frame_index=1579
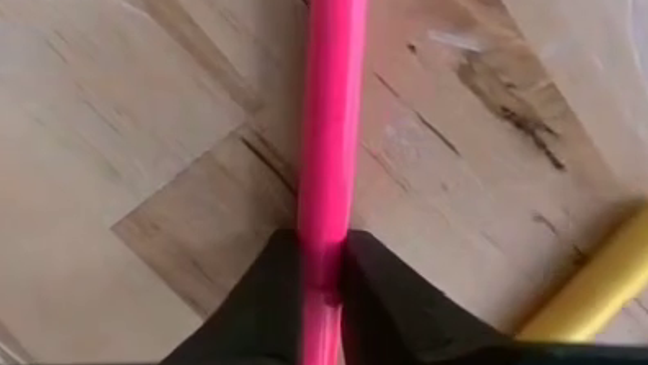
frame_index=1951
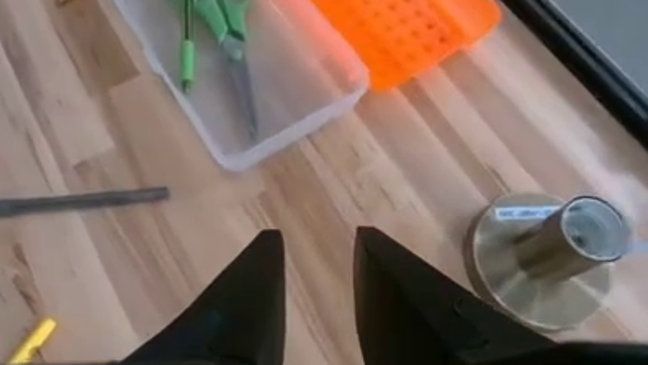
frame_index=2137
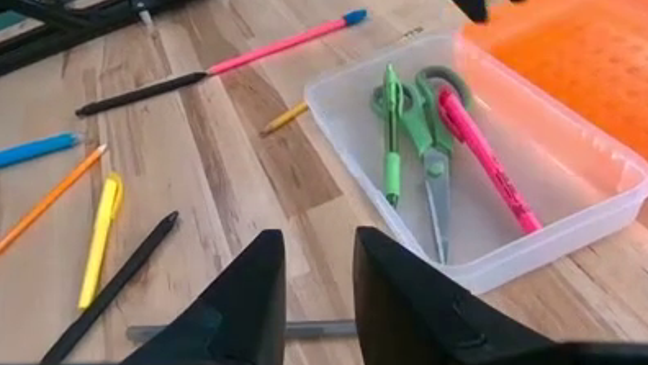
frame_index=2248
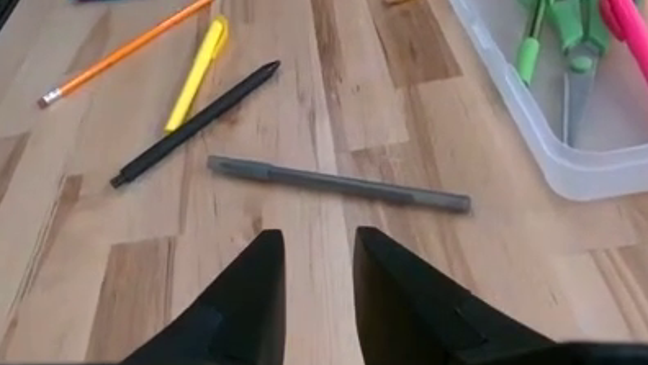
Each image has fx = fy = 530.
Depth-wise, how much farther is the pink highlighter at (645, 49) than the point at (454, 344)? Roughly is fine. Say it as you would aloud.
Twenty-five centimetres.
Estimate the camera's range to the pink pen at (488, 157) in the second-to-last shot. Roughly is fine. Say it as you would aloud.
Thirty-five centimetres.
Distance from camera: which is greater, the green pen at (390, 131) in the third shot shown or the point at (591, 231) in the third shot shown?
The green pen at (390, 131) in the third shot shown.
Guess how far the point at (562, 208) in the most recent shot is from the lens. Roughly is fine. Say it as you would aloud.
Twenty-seven centimetres.
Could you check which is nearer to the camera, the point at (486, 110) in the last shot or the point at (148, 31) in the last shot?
The point at (486, 110) in the last shot.
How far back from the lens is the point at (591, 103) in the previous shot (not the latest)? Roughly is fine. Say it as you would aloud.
Thirty-eight centimetres.
